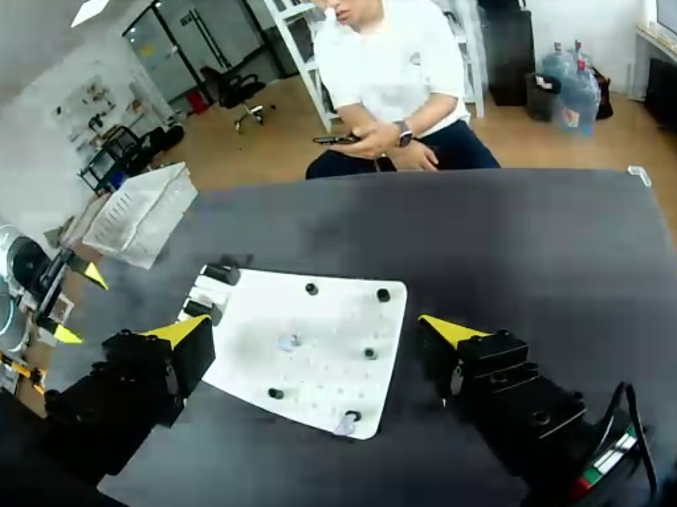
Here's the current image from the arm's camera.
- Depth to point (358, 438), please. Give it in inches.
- about 8.2in
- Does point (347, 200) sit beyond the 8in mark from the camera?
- yes
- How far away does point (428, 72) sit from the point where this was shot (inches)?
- about 25.3in
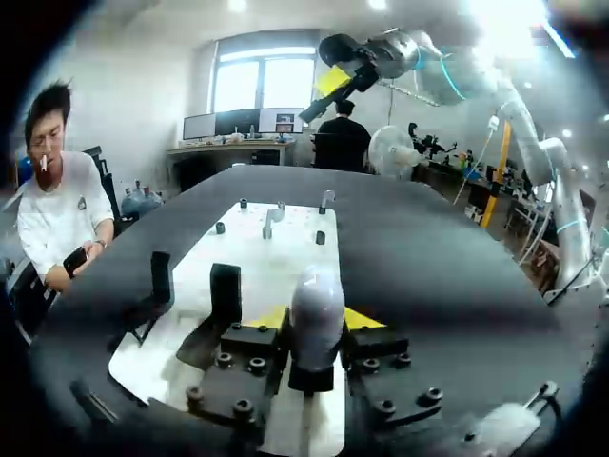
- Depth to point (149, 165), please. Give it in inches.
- about 70.9in
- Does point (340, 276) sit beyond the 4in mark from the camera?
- yes
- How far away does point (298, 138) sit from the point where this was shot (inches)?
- about 97.4in
